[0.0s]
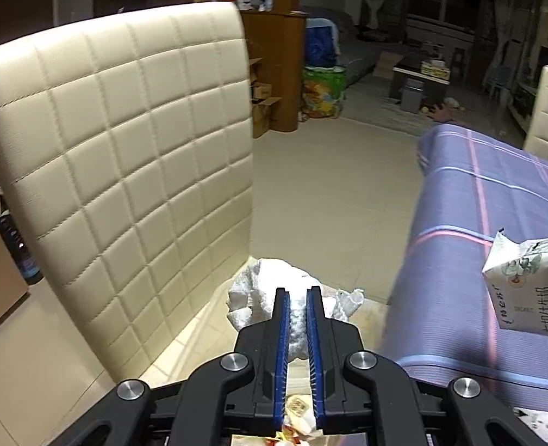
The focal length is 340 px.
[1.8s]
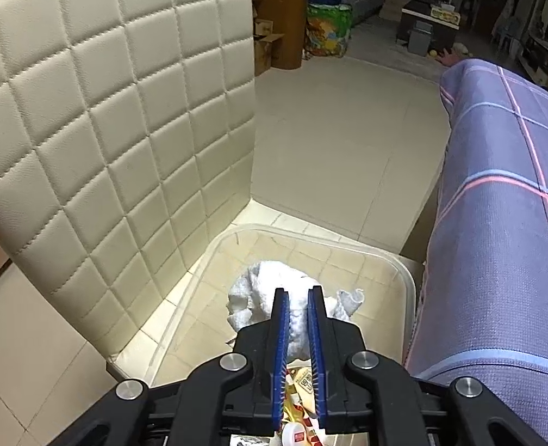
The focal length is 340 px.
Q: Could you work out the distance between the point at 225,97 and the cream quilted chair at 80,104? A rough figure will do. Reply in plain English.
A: Somewhere around 212 millimetres.
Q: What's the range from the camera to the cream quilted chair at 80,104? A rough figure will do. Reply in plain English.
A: That's 246 millimetres.
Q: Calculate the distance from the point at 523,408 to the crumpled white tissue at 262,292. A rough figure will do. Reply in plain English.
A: Somewhere around 146 millimetres.
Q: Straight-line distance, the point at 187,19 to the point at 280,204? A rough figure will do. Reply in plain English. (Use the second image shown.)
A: They're about 1012 millimetres apart.
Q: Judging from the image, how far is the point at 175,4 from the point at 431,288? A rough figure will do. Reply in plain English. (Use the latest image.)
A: About 367 millimetres, straight-line.
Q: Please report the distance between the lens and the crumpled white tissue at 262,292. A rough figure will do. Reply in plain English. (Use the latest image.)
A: It's about 138 millimetres away.
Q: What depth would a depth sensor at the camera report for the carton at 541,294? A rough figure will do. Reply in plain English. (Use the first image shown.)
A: The depth is 129 millimetres.
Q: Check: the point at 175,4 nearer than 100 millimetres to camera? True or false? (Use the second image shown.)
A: False
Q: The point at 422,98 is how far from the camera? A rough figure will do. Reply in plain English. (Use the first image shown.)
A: Around 2980 millimetres.
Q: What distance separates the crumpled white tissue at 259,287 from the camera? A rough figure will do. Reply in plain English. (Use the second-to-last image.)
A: It's about 140 millimetres away.
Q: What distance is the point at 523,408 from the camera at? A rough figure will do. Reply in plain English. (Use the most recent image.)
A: 112 millimetres or so.
